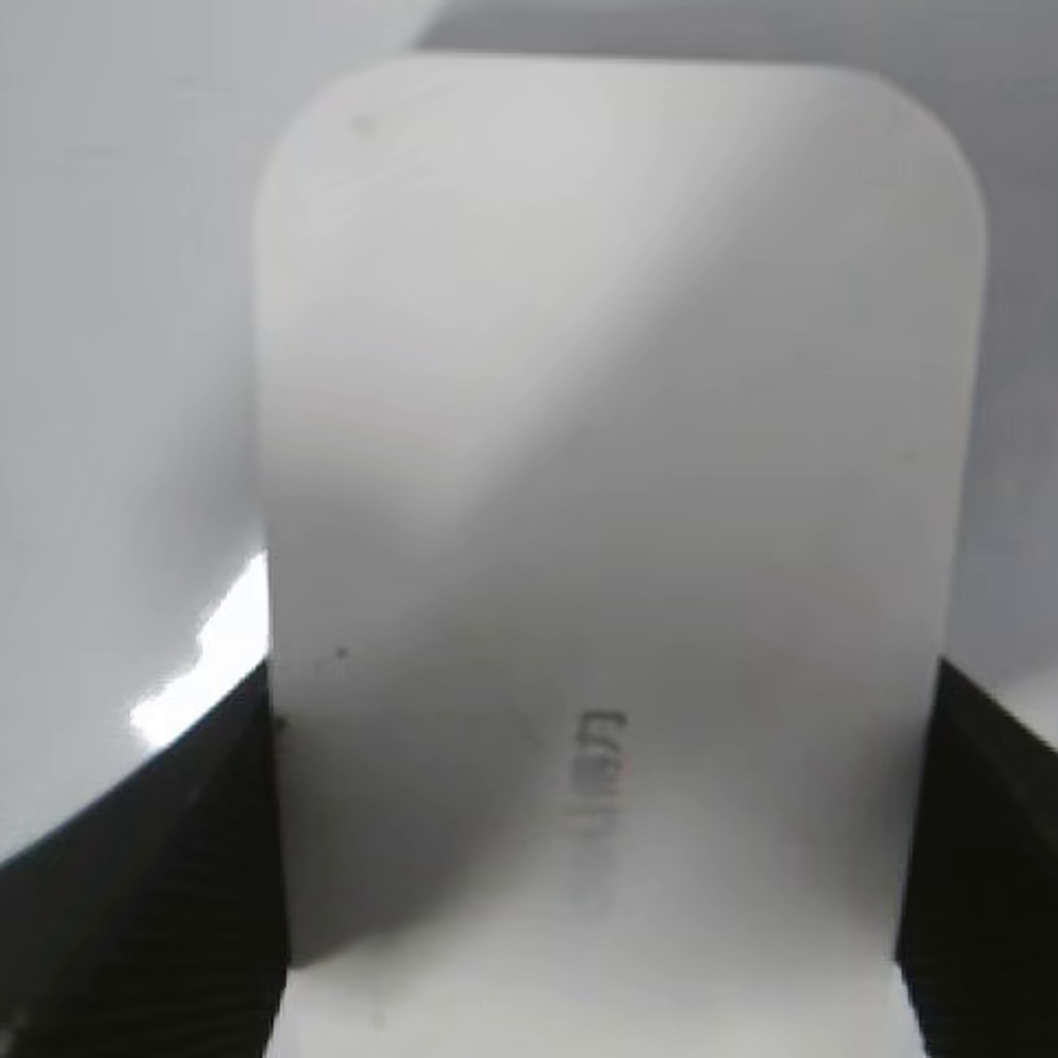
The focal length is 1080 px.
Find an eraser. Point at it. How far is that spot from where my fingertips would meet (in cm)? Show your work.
Where the fingertips would meet: at (592, 715), depth ≈ 12.1 cm
Eraser: at (598, 505), depth ≈ 10.1 cm
Ahead = object depth − fingertip depth = 10.1 − 12.1 = -2.0 cm
Right of the fingertips ≈ 0.1 cm
Down from the fingertips ≈ -2.4 cm
Total distance = √(ahead² + right² + down²) = √((-2.0)² + 0.1² + (-2.4)²) = 3.1 cm
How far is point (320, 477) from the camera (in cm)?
10.0
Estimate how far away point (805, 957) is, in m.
0.109
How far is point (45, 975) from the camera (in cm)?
6.3
